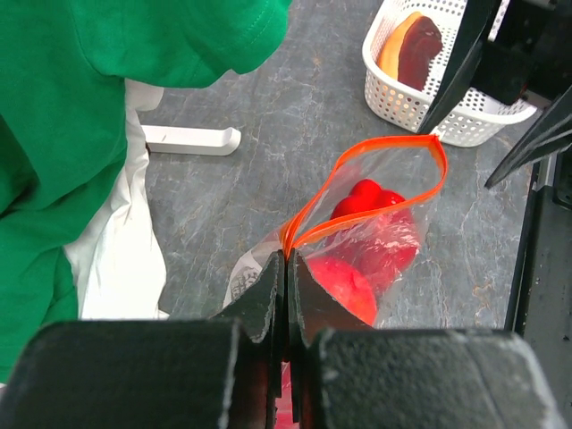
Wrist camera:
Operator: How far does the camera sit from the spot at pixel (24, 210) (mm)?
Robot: Approx. 320 millimeters
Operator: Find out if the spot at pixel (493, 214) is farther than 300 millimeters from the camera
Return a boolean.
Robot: True
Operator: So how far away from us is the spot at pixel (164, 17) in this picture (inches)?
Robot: Approx. 7.9 inches
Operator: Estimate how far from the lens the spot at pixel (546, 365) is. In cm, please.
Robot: Approx. 37.2 centimeters
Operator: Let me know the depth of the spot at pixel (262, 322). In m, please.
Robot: Approx. 0.078 meters
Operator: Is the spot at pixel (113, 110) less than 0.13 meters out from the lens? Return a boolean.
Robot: False
